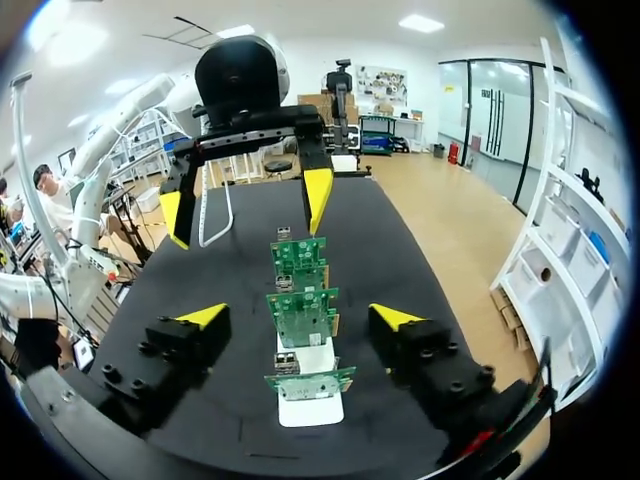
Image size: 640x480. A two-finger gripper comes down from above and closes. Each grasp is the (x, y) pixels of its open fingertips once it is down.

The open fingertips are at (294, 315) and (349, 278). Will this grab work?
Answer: No

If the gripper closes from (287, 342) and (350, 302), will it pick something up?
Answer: No

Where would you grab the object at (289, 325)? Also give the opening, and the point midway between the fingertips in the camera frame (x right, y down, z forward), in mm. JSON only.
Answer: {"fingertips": [[263, 304], [343, 298]], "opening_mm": 78, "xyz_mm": [-3, 67, 197]}

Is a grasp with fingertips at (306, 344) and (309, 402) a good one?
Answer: Yes

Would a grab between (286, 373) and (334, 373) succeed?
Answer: No

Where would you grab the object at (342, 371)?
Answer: [[293, 407], [305, 343]]

